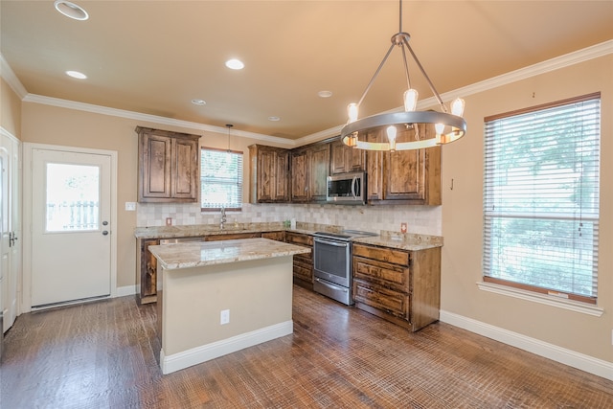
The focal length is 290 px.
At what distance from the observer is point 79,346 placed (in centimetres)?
275

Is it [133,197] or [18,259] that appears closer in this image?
[18,259]

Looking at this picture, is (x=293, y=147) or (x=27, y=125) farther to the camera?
(x=293, y=147)

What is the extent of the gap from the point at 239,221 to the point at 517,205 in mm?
4159

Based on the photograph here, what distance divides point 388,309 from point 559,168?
2.19m

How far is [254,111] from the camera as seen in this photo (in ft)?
13.6

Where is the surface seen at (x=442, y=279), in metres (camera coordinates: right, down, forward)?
(1.64, 0.90, 3.48)

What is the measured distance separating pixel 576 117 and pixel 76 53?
4.42 m

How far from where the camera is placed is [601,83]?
237 cm

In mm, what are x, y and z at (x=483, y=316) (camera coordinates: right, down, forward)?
(1902, 1206, 3102)

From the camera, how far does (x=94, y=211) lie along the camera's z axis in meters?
3.98

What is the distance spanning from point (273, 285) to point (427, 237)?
203 centimetres

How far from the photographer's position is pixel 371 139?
156 inches

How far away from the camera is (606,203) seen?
234cm

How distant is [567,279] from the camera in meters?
2.56

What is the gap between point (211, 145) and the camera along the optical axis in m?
5.01

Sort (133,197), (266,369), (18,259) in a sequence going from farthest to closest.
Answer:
(133,197) → (18,259) → (266,369)

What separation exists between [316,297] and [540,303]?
2.62m

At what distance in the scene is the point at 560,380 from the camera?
7.59ft

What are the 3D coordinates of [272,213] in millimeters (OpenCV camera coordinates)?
(-678, 172, 5750)

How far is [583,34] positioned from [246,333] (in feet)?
12.3

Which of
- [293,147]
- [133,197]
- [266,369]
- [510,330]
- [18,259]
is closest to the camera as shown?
[266,369]
